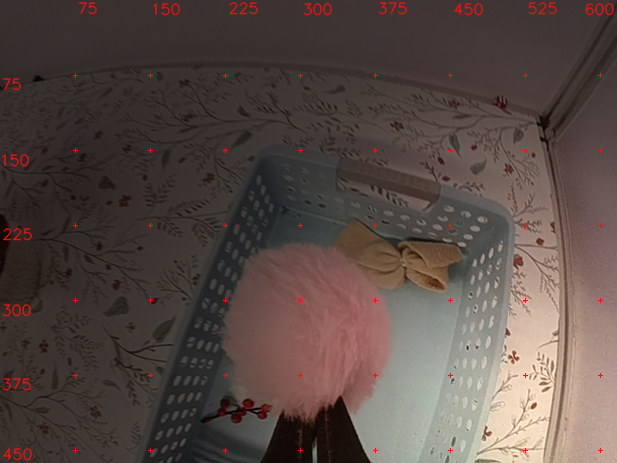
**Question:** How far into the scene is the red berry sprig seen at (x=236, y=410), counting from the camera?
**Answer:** roughly 9.6 inches

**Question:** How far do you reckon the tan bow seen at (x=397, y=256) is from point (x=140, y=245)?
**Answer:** roughly 10.2 inches

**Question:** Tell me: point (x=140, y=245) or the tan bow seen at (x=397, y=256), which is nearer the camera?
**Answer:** the tan bow seen at (x=397, y=256)

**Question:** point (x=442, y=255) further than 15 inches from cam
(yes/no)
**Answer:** no

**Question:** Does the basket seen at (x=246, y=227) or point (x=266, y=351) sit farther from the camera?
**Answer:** the basket seen at (x=246, y=227)

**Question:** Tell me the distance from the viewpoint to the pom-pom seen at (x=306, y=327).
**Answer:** roughly 3.1 inches

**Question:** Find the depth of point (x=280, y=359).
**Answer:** roughly 3.0 inches

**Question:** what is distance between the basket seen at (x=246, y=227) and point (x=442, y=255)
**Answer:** roughly 6.5 inches

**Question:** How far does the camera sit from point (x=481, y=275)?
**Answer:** roughly 9.8 inches

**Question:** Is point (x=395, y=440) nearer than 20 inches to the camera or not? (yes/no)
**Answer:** yes

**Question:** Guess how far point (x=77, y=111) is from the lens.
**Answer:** roughly 16.5 inches

